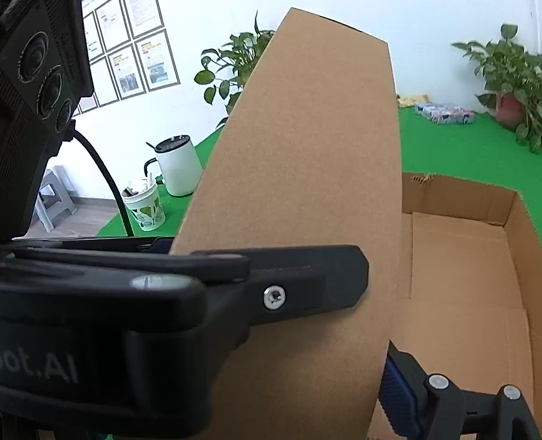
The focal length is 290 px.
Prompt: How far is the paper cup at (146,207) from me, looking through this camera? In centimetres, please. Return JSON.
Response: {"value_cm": 48.3}

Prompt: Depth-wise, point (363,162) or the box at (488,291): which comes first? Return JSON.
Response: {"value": "point (363,162)"}

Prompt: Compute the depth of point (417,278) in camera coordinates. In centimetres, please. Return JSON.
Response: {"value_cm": 31.5}

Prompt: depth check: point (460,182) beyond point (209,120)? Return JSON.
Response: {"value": false}

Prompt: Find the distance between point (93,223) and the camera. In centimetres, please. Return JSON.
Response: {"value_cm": 193.9}

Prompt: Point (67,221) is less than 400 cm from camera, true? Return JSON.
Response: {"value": true}

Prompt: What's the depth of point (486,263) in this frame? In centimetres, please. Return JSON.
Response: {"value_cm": 30.6}

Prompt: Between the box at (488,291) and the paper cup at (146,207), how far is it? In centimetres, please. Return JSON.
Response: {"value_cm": 55.0}

